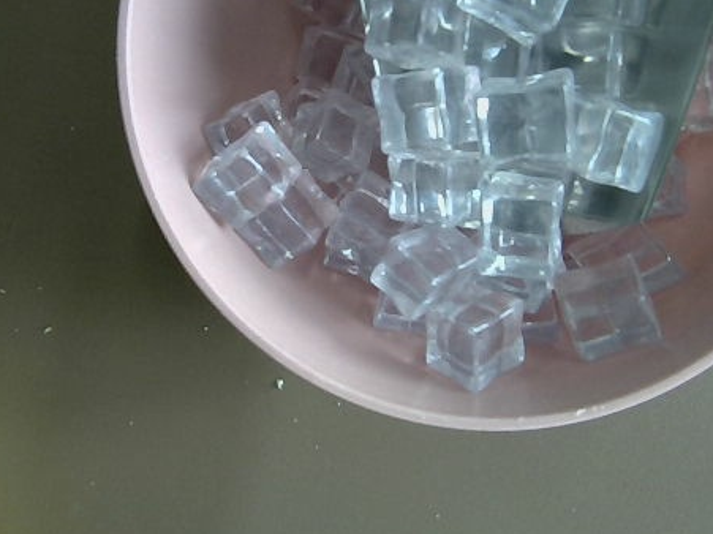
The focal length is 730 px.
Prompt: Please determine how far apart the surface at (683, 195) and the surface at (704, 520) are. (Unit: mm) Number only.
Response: 147

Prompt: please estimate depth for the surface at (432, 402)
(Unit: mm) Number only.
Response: 214

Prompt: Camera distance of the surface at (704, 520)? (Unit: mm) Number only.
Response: 316

